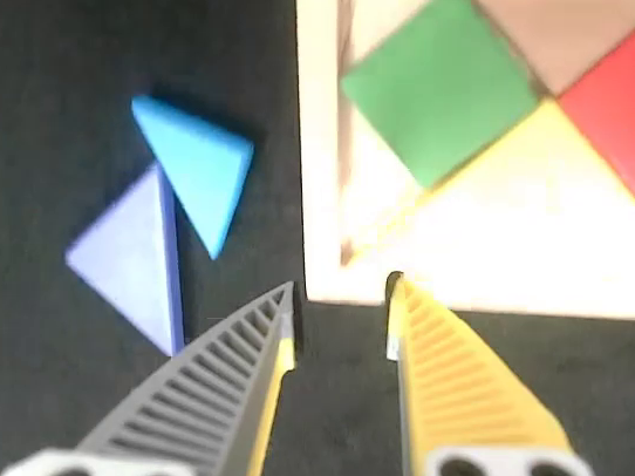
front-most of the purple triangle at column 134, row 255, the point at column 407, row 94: the point at column 407, row 94
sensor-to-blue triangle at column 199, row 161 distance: 14.6 centimeters
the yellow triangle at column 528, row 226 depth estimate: 14.5 centimeters
